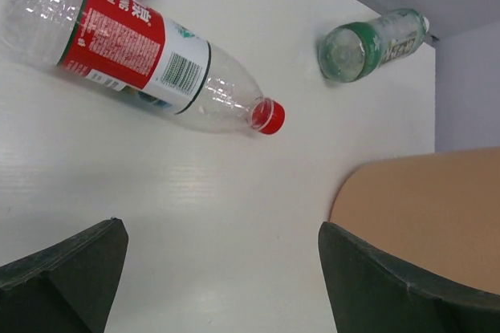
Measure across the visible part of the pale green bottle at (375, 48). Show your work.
Actual size ≈ 5.3 cm
Edge pixels: (363, 23), (383, 63)
Size in pixels = √((383 − 363)² + (63 − 23)²) = 45 px
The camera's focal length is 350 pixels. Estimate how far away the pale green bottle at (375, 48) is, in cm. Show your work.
Depth = focal length × actual size / size in pixels = 350 × 5.3 / 45 = 41.2 cm
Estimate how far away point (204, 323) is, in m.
0.326
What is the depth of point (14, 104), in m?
0.234
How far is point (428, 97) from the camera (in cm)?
61.5
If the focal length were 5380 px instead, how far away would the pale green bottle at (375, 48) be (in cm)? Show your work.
Depth = focal length × actual size / size in pixels = 5380 × 5.3 / 45 = 633.6 cm
